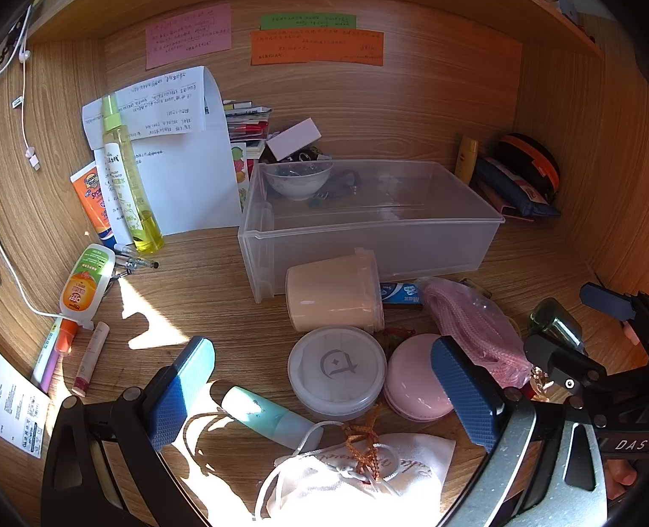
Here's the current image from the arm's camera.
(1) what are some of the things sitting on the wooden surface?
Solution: a clear plastic bin, round tubs, a glue bottle, a spray bottle, tubes, pens and a white pouch
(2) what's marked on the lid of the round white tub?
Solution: there's a dark handwritten squiggle with a loop on the lid.
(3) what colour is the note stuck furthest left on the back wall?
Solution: pink
(4) Please tell me the depth of the cream tub seen at 333,293 as seen from the camera. Use centimetres.
Solution: Approx. 18.2 cm
